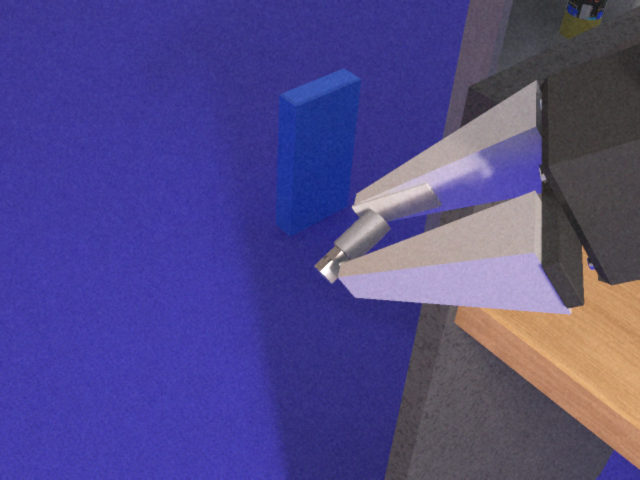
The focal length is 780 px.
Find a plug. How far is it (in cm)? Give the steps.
Pixel: (353, 244)
Edges: (321, 274), (381, 218)
Apparent size = √((381 - 321)² + (274 - 218)²) = 82 px
True size ≈ 3.2 cm
Depth = focal length × true size / apparent size = 780 × 3.2 / 82 = 30.4 cm
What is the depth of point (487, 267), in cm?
24.9
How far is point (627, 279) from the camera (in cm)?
26.3
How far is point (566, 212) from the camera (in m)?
0.25
